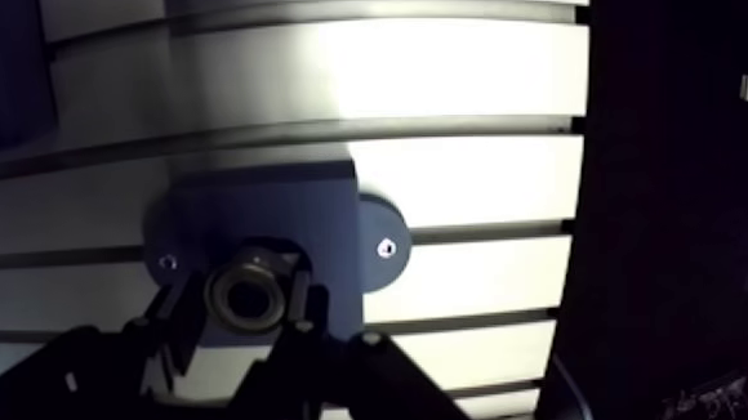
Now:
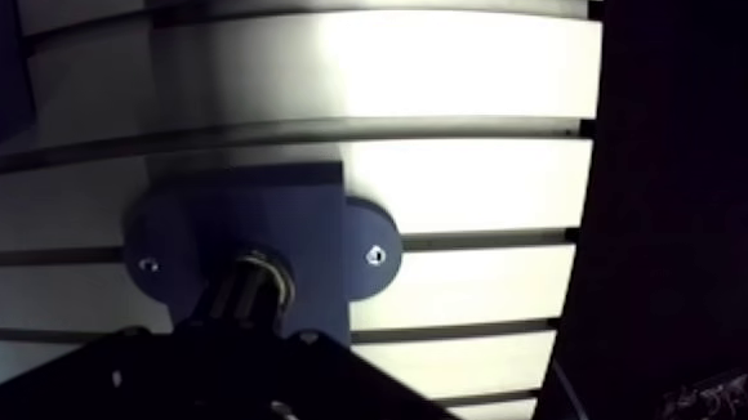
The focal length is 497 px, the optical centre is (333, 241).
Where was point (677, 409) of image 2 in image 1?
[677, 414]
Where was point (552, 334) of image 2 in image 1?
[552, 324]
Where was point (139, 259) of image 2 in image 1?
[159, 257]
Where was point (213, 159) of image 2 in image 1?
[230, 159]
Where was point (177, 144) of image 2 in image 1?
[195, 146]
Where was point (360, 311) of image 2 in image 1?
[372, 302]
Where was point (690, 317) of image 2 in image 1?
[687, 322]
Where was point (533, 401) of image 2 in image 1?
[536, 391]
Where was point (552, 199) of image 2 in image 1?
[548, 192]
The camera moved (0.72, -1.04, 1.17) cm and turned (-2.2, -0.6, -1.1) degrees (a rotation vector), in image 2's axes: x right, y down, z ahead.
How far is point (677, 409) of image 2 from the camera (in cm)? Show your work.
Match in image 1: (677, 414)
Lens distortion: too large to triangulate
Depth ≈ 150.6 cm
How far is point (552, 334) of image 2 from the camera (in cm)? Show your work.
Match in image 1: (552, 324)
Lens distortion: too large to triangulate
Depth ≈ 23.2 cm
